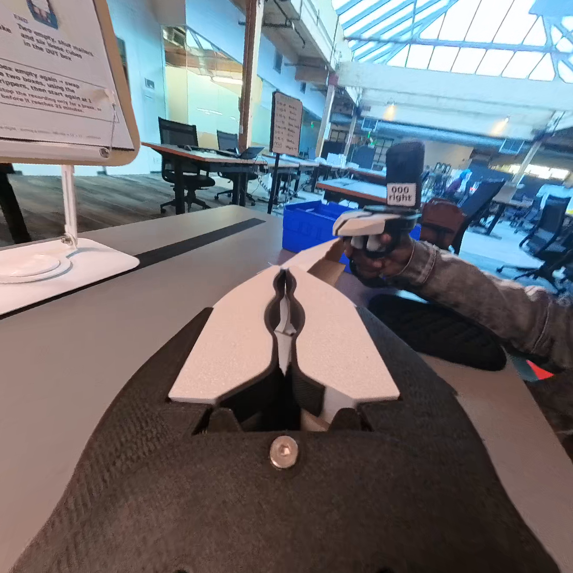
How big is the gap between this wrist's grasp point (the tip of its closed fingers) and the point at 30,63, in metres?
0.385

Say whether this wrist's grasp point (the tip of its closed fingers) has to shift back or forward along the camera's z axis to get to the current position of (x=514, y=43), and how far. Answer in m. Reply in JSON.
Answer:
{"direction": "forward", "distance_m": 4.227}

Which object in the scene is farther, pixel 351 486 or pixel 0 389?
pixel 0 389

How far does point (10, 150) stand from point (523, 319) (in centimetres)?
66.8

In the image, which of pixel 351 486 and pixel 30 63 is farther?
pixel 30 63

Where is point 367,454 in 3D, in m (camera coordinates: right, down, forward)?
(0.017, 0.034, 0.049)

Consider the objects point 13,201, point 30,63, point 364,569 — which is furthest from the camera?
point 13,201

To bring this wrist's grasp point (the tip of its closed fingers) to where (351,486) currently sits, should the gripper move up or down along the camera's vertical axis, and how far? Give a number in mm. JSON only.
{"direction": "down", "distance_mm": 47}

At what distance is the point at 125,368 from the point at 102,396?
0.031m

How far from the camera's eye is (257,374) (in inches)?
2.73

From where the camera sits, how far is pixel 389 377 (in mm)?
68

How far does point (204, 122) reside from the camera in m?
4.895

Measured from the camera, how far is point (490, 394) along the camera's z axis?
0.280 m

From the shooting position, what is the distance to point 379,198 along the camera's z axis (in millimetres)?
1675

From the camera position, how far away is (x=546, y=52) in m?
4.246

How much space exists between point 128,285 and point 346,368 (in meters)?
0.371

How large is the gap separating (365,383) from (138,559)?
2.20 inches

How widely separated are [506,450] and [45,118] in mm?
596

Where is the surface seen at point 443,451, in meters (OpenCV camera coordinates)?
(0.034, 0.036, 0.053)

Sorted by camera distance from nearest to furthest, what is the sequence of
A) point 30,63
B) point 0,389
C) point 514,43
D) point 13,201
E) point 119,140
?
point 0,389, point 30,63, point 119,140, point 13,201, point 514,43

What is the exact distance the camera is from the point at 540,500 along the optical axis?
7.47 inches

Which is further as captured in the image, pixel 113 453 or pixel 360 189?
pixel 360 189

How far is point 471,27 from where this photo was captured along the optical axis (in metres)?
4.531

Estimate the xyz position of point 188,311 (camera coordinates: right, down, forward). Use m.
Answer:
(-0.130, 0.033, 0.319)

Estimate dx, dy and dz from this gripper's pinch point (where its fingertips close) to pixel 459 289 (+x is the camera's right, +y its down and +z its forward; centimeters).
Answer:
(27.2, 1.4, 23.4)

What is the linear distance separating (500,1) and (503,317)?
712.6 cm

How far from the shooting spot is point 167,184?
4.383 meters
